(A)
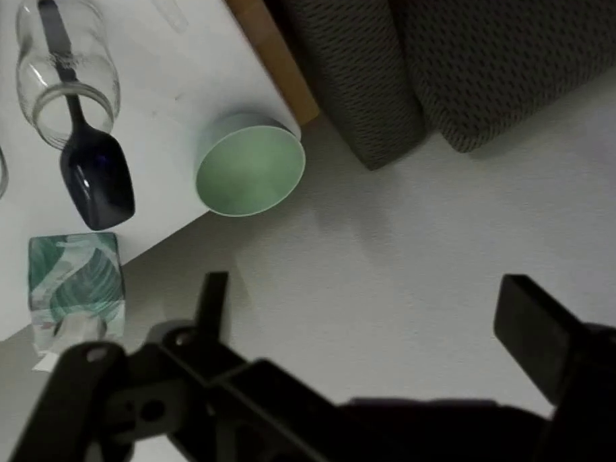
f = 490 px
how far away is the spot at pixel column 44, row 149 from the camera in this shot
about 57.9cm
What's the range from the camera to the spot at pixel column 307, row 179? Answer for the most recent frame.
about 102.9cm
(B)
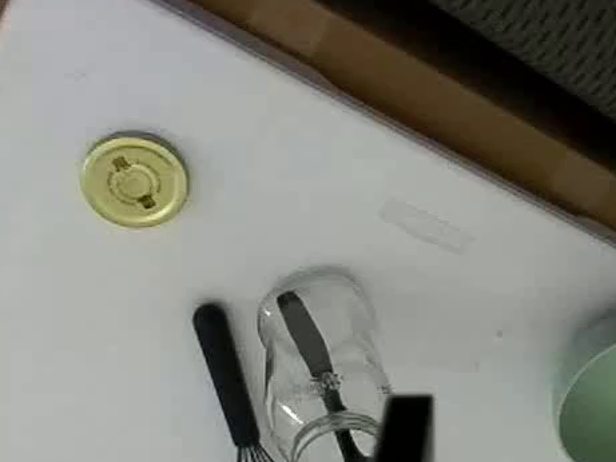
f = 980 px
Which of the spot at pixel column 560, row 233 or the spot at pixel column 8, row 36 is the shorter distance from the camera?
the spot at pixel column 8, row 36
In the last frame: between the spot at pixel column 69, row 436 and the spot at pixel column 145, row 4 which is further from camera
the spot at pixel column 69, row 436
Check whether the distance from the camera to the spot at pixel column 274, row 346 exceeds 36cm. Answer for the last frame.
yes
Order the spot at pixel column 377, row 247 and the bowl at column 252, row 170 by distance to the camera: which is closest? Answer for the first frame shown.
the bowl at column 252, row 170
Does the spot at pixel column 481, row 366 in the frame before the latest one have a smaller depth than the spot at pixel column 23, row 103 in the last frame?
no
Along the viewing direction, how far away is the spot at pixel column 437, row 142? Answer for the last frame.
about 71.9cm
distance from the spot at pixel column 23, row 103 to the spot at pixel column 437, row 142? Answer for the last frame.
about 26.8cm
